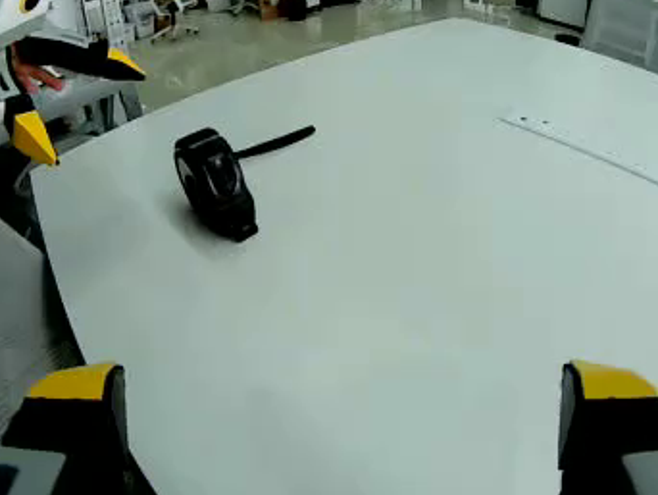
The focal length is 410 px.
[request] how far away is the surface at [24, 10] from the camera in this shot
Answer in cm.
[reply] I'd say 22.6 cm.
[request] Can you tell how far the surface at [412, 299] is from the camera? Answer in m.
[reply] The surface at [412, 299] sits about 0.315 m away.
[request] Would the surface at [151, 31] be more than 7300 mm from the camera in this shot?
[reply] No.
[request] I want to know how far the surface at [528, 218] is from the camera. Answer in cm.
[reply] Around 37.4 cm.
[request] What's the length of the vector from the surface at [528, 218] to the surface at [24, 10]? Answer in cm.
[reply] 50.7 cm or so.
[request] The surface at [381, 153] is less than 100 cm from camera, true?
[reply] Yes.
